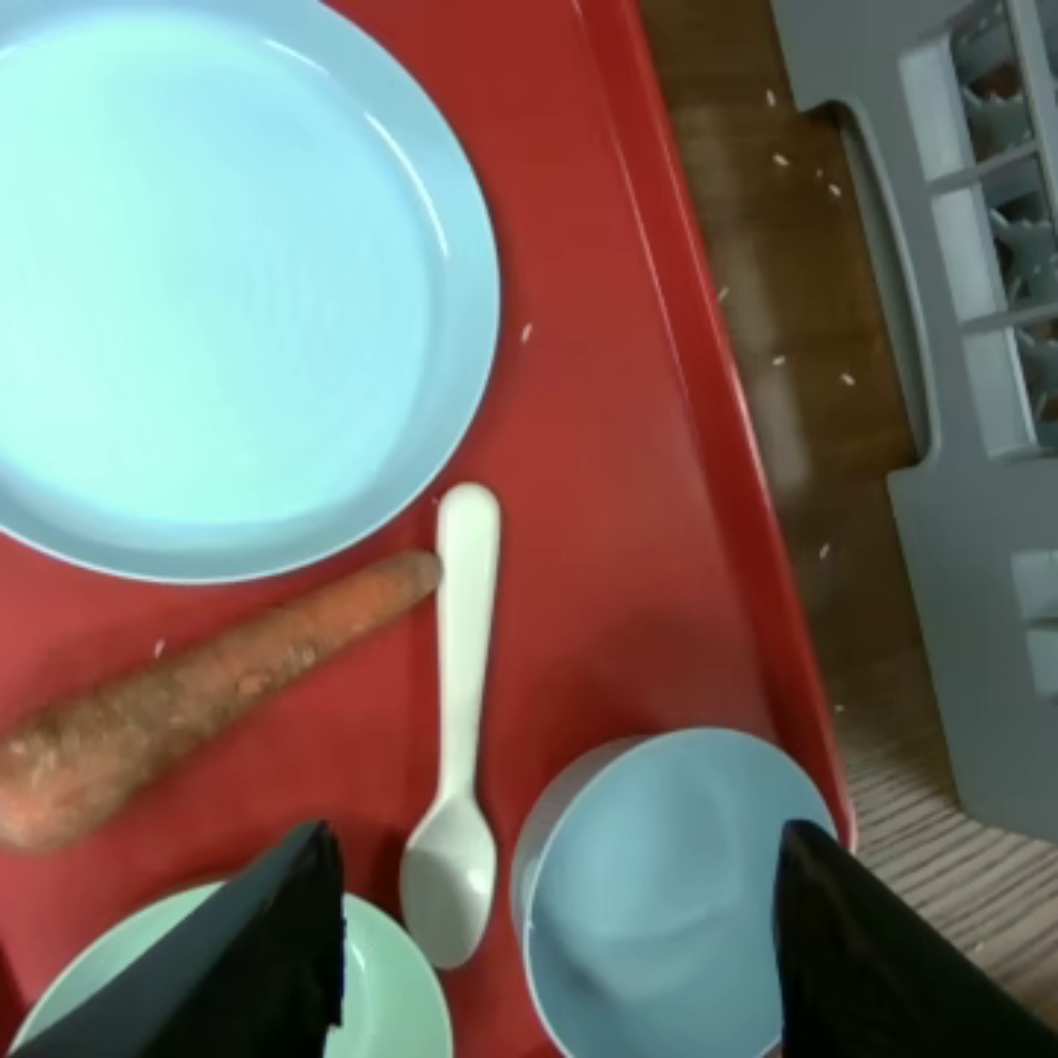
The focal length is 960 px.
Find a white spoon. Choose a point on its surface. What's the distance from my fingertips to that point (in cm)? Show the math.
Where the fingertips would meet: pixel (557, 870), depth ~ 9.5 cm
White spoon: pixel (451, 865), depth ~ 31.9 cm
Ahead = object depth - fingertip depth = 31.9 - 9.5 = 22.4 cm
Right of the fingertips ~ -3.8 cm
Down from the fingertips ~ 7.8 cm
Straight-line distance = sqrt(ahead**2 + right**2 + down**2) = sqrt(22.4**2 + (-3.8)**2 + 7.8**2) = 24.0 cm
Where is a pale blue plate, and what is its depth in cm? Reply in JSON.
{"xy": [163, 263], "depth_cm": 29.1}
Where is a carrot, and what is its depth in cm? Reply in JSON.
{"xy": [57, 777], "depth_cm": 25.0}
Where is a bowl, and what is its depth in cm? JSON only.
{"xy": [645, 856], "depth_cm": 34.0}
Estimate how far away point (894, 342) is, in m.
0.401
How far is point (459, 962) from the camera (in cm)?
32.2
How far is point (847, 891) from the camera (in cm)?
7.6
